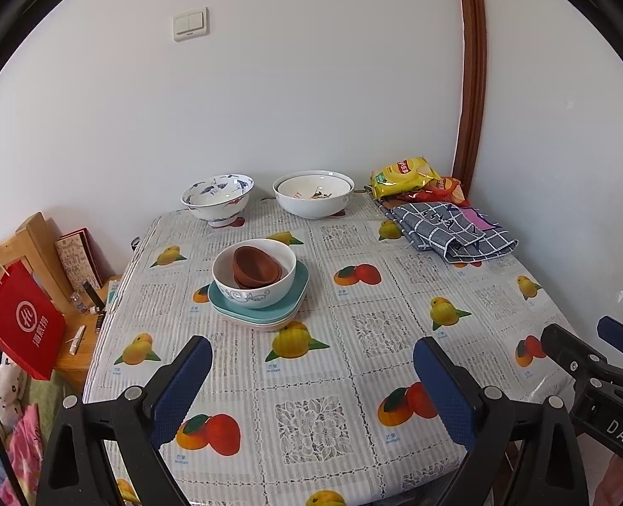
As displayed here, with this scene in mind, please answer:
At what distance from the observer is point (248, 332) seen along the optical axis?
355mm

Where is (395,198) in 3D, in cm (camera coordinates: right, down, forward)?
(23.3, -15.4, 68.0)

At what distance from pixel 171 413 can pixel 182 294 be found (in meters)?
0.39

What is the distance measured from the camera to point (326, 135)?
65.9cm

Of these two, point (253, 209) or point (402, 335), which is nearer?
point (402, 335)

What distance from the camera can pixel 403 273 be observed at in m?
0.45

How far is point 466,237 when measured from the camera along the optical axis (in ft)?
1.62

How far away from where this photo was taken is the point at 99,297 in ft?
1.91

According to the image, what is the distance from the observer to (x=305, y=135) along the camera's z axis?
64.9cm

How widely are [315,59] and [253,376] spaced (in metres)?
0.70

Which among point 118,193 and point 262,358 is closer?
point 262,358

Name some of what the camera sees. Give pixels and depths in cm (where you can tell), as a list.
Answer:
- wooden shelf [37, 244]
- white bowl [271, 288]: 32.6 cm
- table [359, 294]: 41.6 cm
- folded grey checked cloth [450, 229]
- blue-patterned bowl [217, 197]
- red bag [24, 319]

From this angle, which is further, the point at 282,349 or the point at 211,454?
the point at 282,349

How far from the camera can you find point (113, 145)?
0.52m

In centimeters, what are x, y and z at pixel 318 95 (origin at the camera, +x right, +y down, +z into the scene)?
(1.9, -41.8, 59.2)

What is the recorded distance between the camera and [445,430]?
0.734 feet

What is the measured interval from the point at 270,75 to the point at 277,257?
1.587 ft

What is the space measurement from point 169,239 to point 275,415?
18.87 inches
